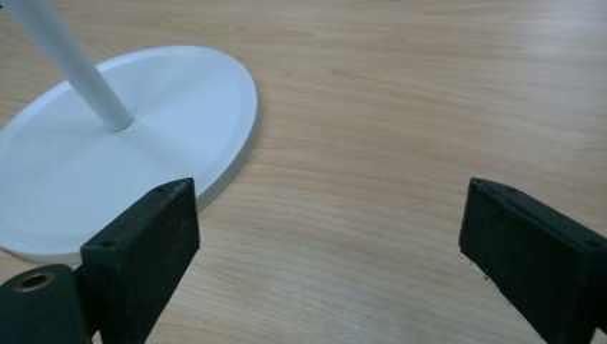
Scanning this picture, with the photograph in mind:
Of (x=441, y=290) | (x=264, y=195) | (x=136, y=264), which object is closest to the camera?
(x=136, y=264)

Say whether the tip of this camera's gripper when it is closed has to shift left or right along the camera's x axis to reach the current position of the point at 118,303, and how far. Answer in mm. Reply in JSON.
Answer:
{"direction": "left", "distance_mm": 46}

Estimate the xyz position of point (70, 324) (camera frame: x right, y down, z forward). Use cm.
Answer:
(-3.6, 2.4, 4.8)

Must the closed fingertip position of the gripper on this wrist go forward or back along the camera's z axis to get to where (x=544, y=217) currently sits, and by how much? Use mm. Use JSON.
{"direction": "back", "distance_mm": 43}

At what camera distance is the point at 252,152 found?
21.2 centimetres

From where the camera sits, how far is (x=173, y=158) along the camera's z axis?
0.204m

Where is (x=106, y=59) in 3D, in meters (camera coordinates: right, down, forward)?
(-0.202, -0.116, 0.318)

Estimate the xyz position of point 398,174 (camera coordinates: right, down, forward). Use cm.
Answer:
(5.7, 0.2, 18.6)

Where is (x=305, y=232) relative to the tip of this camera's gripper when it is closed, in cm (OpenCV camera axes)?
(-0.7, 2.7, 5.7)

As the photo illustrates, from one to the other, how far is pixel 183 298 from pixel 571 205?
8.07 inches

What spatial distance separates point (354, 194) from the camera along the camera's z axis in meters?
0.181

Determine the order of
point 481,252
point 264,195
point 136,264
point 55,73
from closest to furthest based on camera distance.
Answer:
point 136,264
point 481,252
point 264,195
point 55,73

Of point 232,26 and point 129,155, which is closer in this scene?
point 129,155

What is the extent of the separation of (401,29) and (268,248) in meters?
0.236

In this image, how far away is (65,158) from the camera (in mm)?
218

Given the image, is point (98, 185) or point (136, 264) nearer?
point (136, 264)

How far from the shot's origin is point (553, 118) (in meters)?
0.199

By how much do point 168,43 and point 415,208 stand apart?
0.973ft

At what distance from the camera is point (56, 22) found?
0.176 m

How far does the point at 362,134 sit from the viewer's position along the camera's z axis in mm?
210

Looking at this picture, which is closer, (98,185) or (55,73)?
(98,185)

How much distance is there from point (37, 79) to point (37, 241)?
0.223 meters

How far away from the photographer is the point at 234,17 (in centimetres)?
33.9

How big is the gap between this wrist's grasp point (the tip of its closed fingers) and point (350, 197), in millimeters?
71

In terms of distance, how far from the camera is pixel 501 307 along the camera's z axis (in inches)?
5.35

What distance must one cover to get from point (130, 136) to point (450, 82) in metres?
0.237

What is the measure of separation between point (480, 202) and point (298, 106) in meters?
0.168
